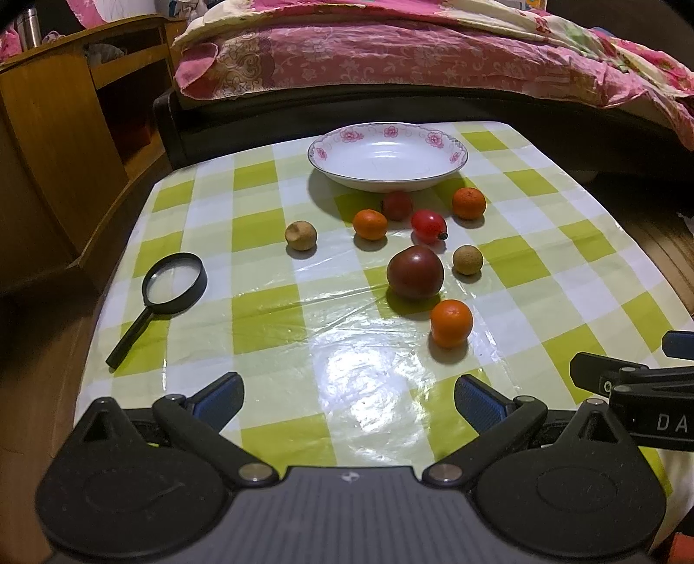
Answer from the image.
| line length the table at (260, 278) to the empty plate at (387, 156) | 23.2 centimeters |
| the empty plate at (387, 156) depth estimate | 37.8 centimeters |
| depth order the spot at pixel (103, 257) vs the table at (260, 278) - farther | the spot at pixel (103, 257) |
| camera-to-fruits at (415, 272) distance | 22.7 centimeters |
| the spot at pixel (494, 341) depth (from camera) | 22.0 centimeters |
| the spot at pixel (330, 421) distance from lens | 19.1 centimeters |
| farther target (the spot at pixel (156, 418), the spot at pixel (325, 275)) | the spot at pixel (325, 275) |
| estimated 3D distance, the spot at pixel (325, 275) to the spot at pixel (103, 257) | 71.3 centimeters |
